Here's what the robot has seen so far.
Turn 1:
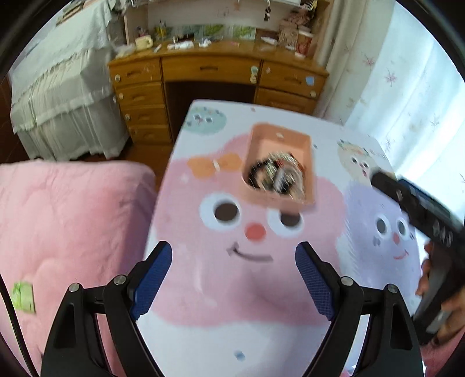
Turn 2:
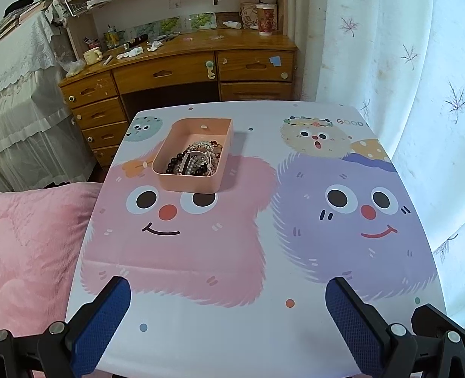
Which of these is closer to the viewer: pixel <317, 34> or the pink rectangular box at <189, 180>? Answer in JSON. {"value": "pink rectangular box at <189, 180>"}
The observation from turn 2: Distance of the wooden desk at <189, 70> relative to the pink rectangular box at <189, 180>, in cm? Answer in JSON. {"value_cm": 74.5}
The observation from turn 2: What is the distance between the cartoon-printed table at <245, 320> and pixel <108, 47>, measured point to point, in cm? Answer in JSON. {"value_cm": 160.9}
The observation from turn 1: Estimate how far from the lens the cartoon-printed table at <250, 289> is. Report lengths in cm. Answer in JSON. {"value_cm": 23.4}
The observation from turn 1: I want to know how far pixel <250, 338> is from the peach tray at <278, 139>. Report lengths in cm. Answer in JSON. {"value_cm": 38.6}
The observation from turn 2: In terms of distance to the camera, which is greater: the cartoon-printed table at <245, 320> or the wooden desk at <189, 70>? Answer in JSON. {"value": "wooden desk"}
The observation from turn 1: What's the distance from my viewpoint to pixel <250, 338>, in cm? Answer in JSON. {"value_cm": 19.5}
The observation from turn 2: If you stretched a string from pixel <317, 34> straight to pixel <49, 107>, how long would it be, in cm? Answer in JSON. {"value_cm": 132.8}
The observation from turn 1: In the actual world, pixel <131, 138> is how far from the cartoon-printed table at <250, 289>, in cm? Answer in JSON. {"value_cm": 140.4}
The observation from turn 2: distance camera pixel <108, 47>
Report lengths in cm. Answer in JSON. {"value_cm": 113.8}
